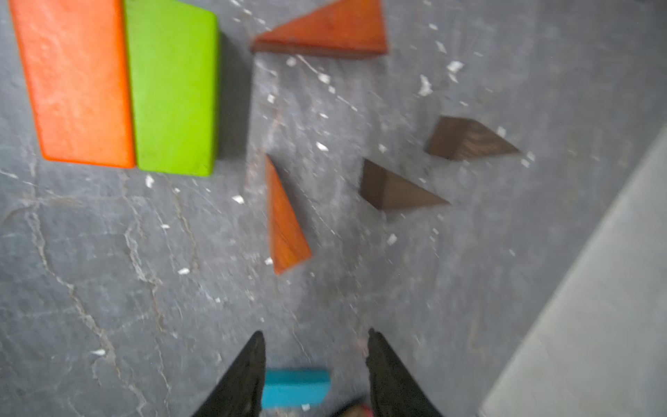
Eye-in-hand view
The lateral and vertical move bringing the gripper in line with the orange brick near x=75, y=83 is 0.086 m to the left and 0.088 m up.
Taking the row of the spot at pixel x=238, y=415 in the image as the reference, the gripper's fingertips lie above it.
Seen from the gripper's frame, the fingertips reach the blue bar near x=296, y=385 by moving 0.024 m to the left, 0.145 m down and 0.062 m forward.
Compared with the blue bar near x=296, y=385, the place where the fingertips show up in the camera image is higher.
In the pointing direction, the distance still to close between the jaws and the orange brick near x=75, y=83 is 0.027 m.
